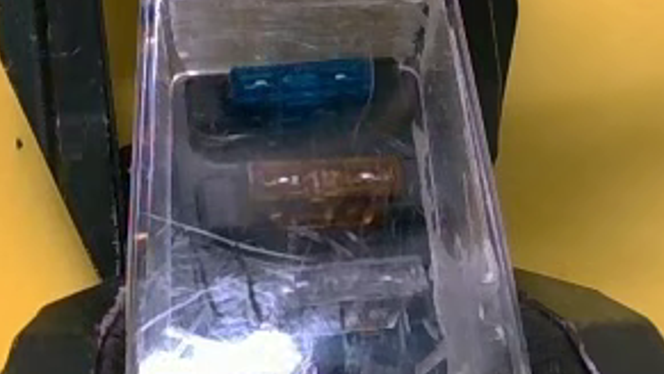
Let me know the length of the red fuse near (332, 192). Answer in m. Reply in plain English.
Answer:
Lengthwise, the red fuse near (332, 192) comes in at around 0.017 m.
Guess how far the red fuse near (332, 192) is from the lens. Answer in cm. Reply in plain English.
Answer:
The estimated depth of the red fuse near (332, 192) from the camera is 10.2 cm.
